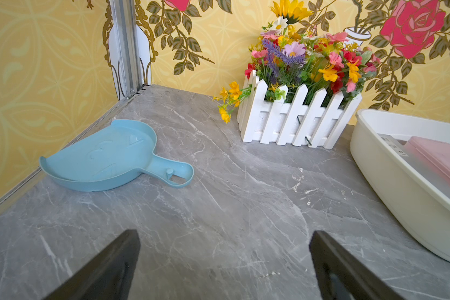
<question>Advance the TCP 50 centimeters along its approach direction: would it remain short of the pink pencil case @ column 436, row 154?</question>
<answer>No</answer>
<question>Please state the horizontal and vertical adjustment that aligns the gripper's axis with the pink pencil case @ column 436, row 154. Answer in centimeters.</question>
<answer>right 37.9, then down 8.2</answer>
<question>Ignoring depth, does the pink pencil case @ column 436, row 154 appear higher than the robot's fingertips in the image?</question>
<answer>Yes</answer>
